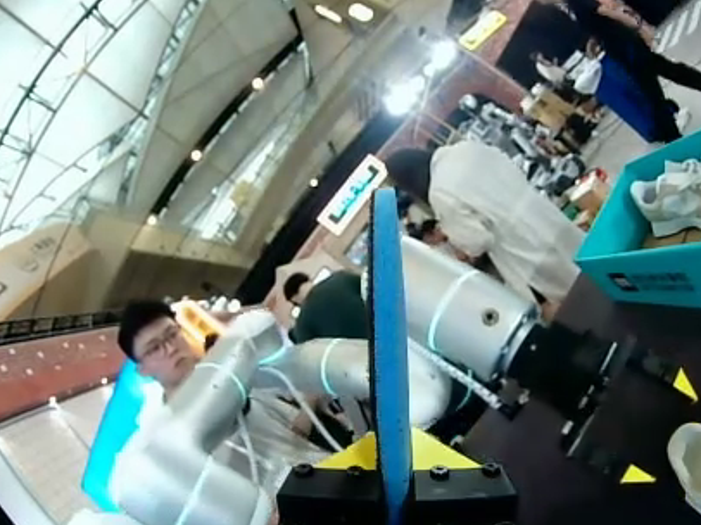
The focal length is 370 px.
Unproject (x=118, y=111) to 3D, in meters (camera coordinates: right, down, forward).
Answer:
(-3.071, -2.008, 3.743)

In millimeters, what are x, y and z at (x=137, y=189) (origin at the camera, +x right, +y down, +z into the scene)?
(-3301, -1181, 4843)

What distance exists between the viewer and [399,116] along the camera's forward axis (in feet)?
21.556

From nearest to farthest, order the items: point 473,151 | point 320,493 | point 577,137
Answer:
point 320,493, point 473,151, point 577,137

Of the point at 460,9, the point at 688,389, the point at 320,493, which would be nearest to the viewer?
the point at 320,493

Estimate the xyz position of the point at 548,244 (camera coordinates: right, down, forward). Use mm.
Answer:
(792, -87, 1317)

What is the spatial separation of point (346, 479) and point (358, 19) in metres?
7.266

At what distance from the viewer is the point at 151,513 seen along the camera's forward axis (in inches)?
10.62

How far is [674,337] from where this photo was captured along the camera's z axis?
39.4cm

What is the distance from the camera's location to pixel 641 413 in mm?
373

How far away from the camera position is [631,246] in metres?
0.626

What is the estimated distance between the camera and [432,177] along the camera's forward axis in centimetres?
139.1

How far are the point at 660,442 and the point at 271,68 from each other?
678.0 centimetres

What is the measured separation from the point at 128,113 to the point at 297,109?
11.219ft

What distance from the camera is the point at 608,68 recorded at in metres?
2.053

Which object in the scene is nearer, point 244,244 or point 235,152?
point 235,152

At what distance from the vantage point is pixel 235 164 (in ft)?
21.296

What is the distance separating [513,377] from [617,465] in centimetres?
13.9

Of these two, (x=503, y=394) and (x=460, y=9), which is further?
(x=460, y=9)

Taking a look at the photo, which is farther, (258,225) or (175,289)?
(258,225)

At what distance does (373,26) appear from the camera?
5.795 metres

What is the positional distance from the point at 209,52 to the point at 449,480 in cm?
574.0

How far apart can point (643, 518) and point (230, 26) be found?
5.963m
